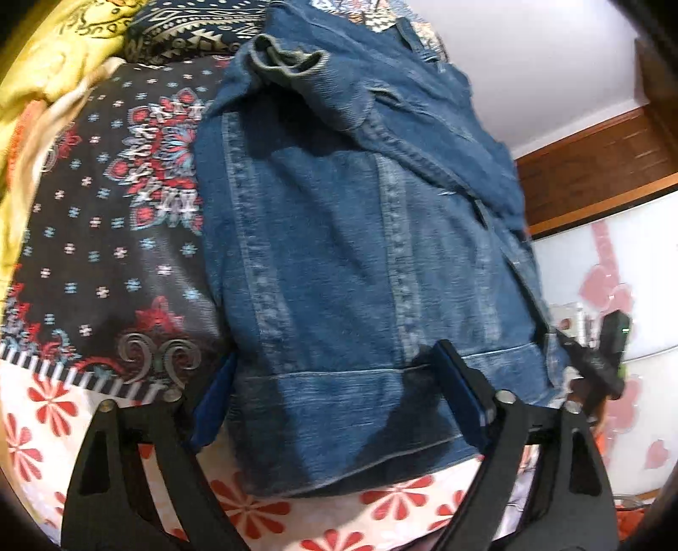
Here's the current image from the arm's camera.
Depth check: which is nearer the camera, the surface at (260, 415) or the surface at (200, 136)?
the surface at (260, 415)

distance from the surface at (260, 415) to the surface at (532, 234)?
about 147.2 centimeters

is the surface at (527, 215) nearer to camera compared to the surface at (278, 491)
no

